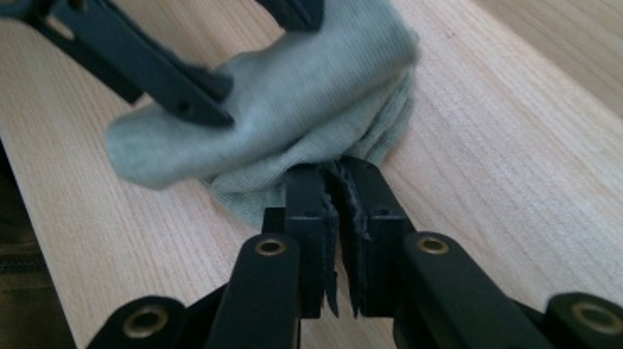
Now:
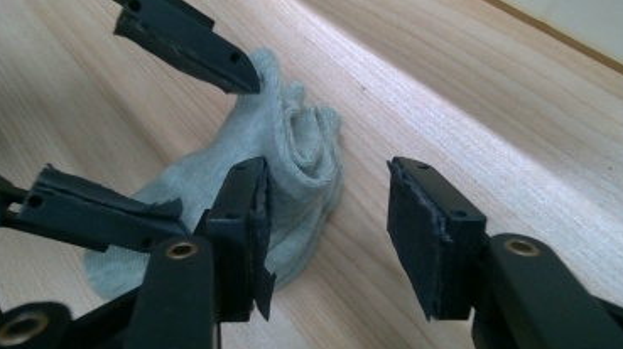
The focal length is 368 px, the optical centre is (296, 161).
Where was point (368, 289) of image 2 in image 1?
hidden
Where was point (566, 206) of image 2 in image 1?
out of view
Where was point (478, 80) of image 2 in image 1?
[588, 41]
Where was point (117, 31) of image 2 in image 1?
moved
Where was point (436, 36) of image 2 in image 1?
out of view
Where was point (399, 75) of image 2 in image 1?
[494, 24]
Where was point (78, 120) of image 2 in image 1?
hidden
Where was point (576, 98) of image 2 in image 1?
out of view
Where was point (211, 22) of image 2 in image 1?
moved
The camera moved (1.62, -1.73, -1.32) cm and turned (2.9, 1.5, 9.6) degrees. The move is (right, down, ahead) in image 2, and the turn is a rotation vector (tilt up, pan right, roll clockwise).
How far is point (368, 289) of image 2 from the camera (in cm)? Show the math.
In image 1: hidden, so can't triangulate
Depth: about 11.7 cm
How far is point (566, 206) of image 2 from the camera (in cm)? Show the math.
In image 1: out of view, so can't triangulate
Depth: about 11.4 cm
